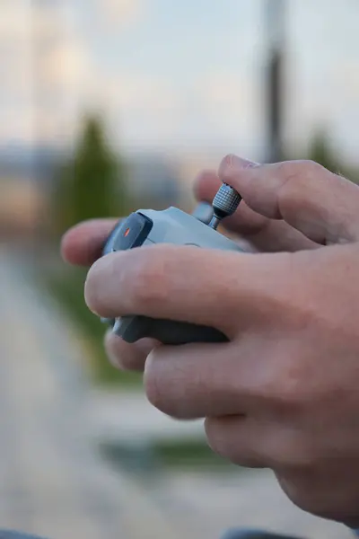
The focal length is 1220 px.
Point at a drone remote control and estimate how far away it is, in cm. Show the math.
Position in the image: (178, 235)
Endpoints: (151, 336), (223, 185)
Size in pixels = √((223 − 151)² + (336 − 185)²) = 167 px
Real size ≈ 4.9 cm
Depth = focal length × real size ÷ size in pixels = 1220 × 4.9 ÷ 167 = 35.8 cm
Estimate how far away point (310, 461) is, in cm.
33.7
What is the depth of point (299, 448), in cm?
33.6
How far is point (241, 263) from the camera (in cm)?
32.8
